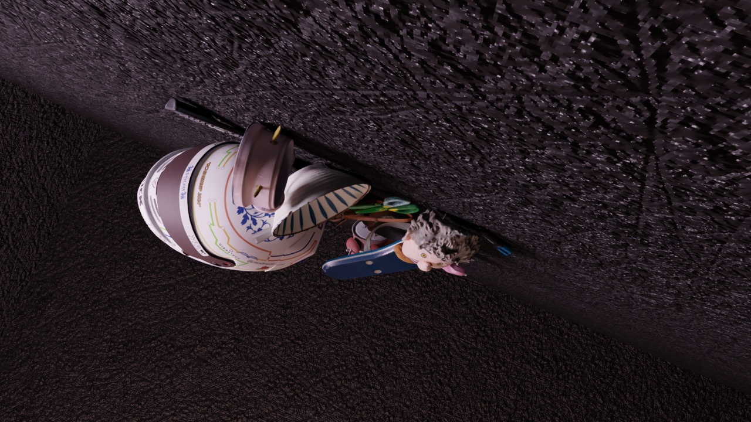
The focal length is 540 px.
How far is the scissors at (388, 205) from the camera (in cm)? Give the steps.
Opposite edges: (348, 208), (418, 208)
True size across the line of sight ≈ 11.6 cm
Size in the image = 418 - 348 = 70 px
Depth = focal length × true size / size in the image = 540 × 11.6 / 70 = 89.5 cm
